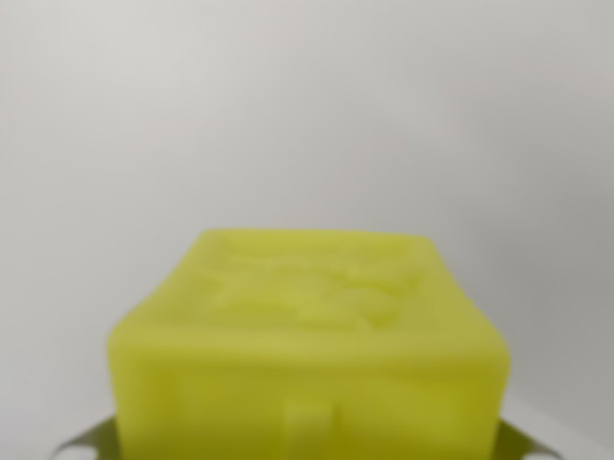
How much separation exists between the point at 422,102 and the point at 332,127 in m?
0.067

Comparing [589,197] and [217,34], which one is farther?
[589,197]

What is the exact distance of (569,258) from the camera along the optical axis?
1.260 ft

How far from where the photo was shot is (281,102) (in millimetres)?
351

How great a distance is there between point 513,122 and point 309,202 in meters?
0.161

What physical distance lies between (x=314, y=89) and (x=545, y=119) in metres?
0.169

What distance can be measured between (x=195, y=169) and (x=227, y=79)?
0.070 meters

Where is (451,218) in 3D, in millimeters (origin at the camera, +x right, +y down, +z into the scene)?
(106, -10, 376)

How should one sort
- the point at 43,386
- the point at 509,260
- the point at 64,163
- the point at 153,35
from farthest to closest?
the point at 43,386, the point at 509,260, the point at 64,163, the point at 153,35

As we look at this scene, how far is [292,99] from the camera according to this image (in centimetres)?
35.1

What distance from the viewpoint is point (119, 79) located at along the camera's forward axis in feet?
1.134

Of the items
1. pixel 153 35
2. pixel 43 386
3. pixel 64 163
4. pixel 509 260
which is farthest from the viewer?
pixel 43 386

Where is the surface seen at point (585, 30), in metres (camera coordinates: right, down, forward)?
(0.188, -0.140, 0.339)

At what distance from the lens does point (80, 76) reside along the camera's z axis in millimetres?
345

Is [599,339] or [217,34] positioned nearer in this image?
[217,34]

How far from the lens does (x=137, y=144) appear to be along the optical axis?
1.176 feet

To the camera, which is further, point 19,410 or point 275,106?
point 19,410

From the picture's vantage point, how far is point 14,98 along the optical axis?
0.348 m

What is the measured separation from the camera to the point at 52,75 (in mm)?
345

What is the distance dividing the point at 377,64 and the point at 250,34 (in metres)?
0.091

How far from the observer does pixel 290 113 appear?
0.353m

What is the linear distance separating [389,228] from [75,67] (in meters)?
0.255

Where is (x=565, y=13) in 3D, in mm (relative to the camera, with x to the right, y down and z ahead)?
(172, -150, 336)
